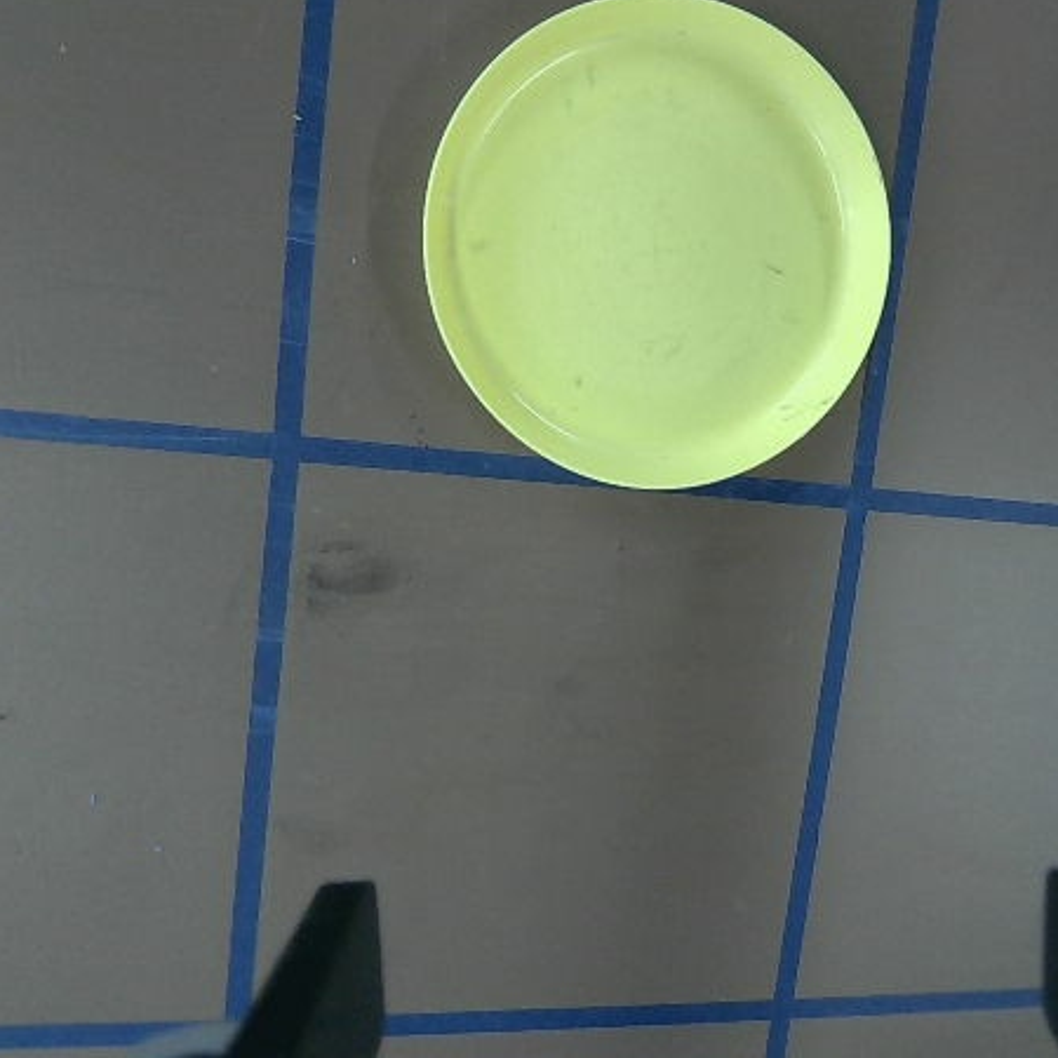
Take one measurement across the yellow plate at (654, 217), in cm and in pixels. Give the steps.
True span ≈ 18.5 cm
Opposite edges: (424, 240), (887, 240)
Apparent span = 887 - 424 = 463 px
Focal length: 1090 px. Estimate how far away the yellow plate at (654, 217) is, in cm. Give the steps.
Distance from the camera = focal length · true span / apparent span = 1090 · 18.5 / 463 = 43.6 cm
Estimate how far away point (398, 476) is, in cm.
42.1
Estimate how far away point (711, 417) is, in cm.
44.2
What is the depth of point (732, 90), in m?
0.424
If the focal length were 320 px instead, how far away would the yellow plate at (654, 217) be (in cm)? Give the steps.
Distance from the camera = focal length · true span / apparent span = 320 · 18.5 / 463 = 12.8 cm
